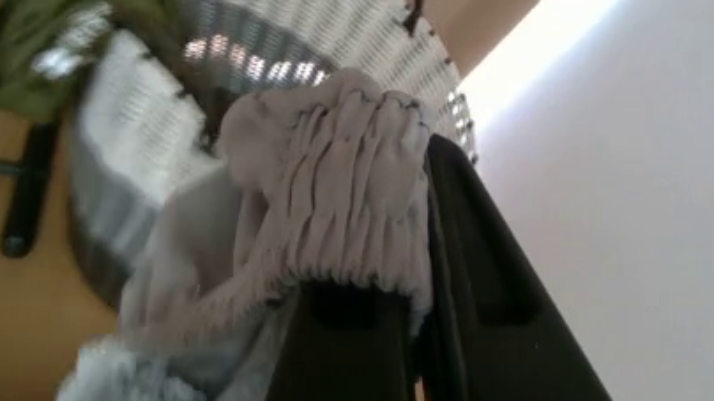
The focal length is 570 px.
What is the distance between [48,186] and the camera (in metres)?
0.858

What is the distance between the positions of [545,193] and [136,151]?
2.342 ft

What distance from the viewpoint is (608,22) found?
0.963 metres

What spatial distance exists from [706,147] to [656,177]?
0.262ft

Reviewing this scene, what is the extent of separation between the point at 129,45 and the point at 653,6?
80.9cm

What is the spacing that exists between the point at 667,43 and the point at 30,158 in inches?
38.31

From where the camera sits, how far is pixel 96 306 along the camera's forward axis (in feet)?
2.683

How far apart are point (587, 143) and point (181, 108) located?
0.711m

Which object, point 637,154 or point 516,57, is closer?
point 637,154

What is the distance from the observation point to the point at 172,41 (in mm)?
465

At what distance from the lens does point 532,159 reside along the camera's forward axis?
1038 mm

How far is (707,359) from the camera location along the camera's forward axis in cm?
75.3

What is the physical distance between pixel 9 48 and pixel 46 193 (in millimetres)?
463

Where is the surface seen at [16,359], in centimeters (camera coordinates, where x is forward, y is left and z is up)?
(74.7, 43.5, -20.4)

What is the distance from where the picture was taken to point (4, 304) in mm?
769

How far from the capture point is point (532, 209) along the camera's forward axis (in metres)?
1.019

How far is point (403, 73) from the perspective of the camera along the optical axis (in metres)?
0.689

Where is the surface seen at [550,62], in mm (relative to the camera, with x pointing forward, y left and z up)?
(1055, -364, 257)

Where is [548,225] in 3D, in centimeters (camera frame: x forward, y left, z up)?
(98.4, -33.1, -4.2)

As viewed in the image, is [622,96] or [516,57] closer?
[622,96]
